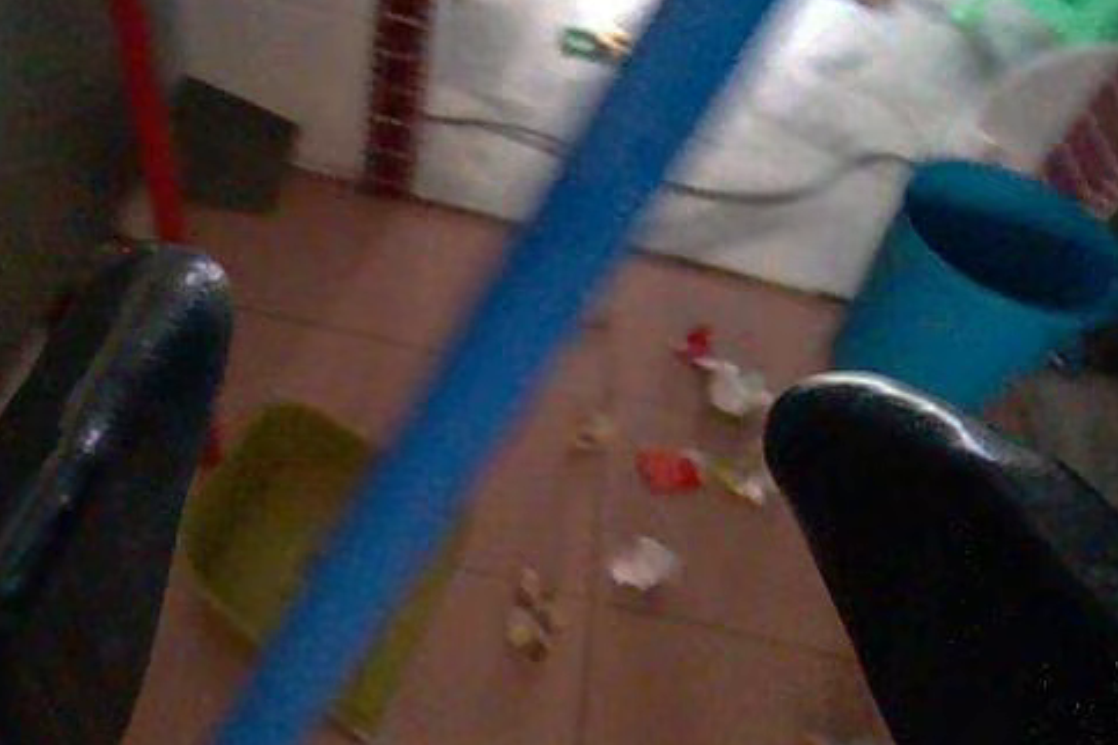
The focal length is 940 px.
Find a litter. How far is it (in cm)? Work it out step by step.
Location: (646, 563)
Endpoints: (619, 552), (677, 581)
Span in the image = √((677 − 619)² + (581 − 552)²) = 65 px
Real span ≈ 6.9 cm
Distance = focal length × real span ÷ span in the image = 940 × 6.9 ÷ 65 = 99.8 cm
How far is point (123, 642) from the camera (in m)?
0.08
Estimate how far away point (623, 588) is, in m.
0.98
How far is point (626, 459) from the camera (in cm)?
108.8
